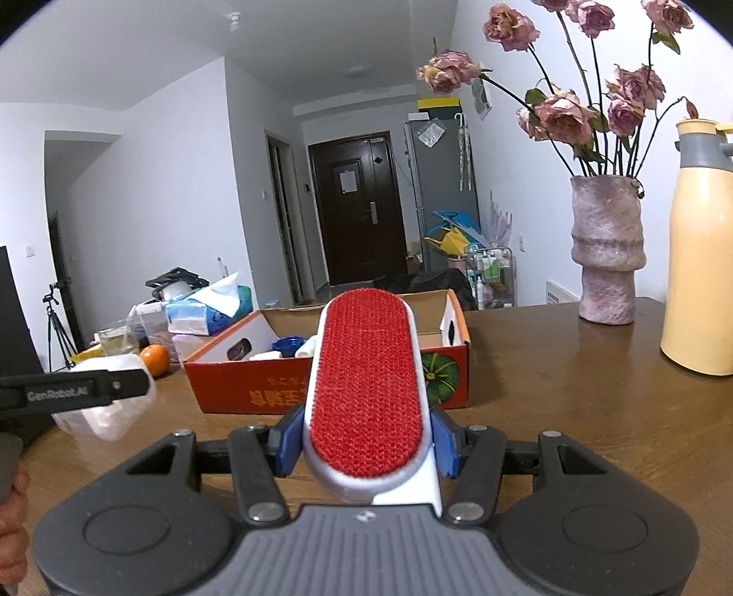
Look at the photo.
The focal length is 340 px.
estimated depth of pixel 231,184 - 2.55 meters
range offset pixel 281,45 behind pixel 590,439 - 1.99 meters
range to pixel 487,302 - 2.02 meters
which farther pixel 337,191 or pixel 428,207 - pixel 337,191
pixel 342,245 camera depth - 4.86 meters
